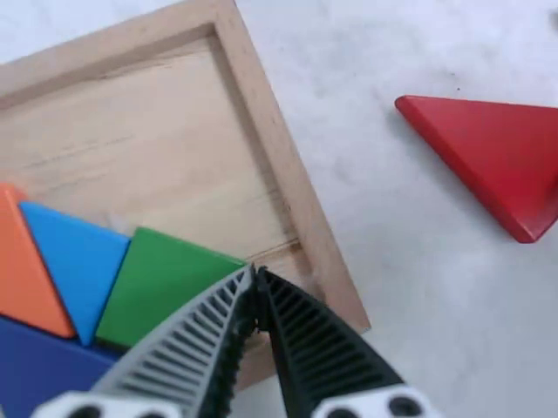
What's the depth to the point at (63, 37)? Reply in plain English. About 136 mm.
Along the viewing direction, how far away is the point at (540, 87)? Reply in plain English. Its depth is about 151 mm.
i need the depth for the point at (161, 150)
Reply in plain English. That's 135 mm.
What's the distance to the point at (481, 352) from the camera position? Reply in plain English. Close to 139 mm.
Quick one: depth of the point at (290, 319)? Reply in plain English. I'd estimate 103 mm.
